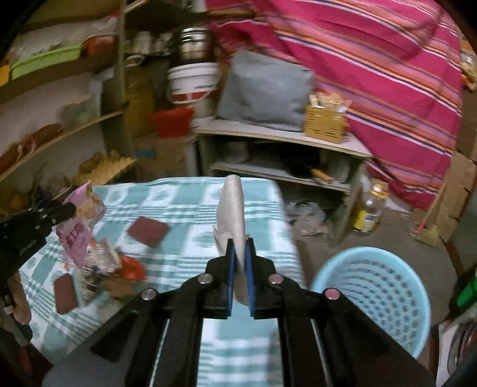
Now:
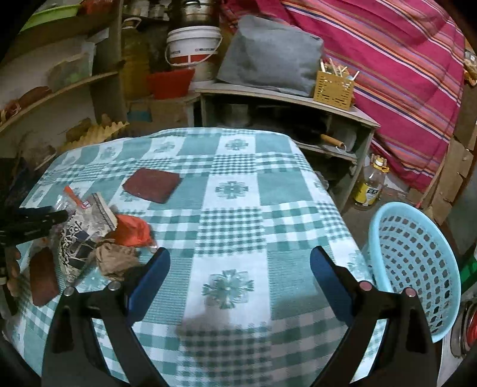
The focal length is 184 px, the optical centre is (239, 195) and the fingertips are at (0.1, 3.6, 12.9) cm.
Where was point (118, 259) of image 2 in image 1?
[121, 288]
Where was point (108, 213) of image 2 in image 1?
[114, 255]
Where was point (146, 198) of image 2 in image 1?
[143, 242]
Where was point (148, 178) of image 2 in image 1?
[145, 226]
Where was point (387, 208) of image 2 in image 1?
[351, 254]
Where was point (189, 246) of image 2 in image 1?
[170, 283]
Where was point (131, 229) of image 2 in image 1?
[130, 267]
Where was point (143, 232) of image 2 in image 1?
[138, 270]
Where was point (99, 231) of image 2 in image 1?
[108, 268]
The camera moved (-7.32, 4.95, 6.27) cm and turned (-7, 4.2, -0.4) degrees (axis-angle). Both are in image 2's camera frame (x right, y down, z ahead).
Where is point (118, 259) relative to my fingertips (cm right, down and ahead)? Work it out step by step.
In image 1: (121, 288)
Lens distortion: too large to triangulate
Estimated depth ≈ 14.2 cm
Right of the camera ≈ -11.6 cm
Down from the camera ≈ 6.1 cm
From the fingertips = (right, down, depth) - fingertips = (-11.6, 6.1, 14.2) - (0.1, 3.6, 12.9) = (-11.7, 2.5, 1.3) cm
Between the fingers? no
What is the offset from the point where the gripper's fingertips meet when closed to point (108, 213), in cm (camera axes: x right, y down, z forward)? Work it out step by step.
In image 1: (114, 255)
Lens distortion: too large to triangulate
Estimated depth ≈ 18.2 cm
Right of the camera ≈ -15.9 cm
Down from the camera ≈ 2.2 cm
From the fingertips = (right, down, depth) - fingertips = (-15.9, 2.2, 18.2) - (0.1, 3.6, 12.9) = (-16.0, -1.4, 5.3) cm
Between the fingers? no
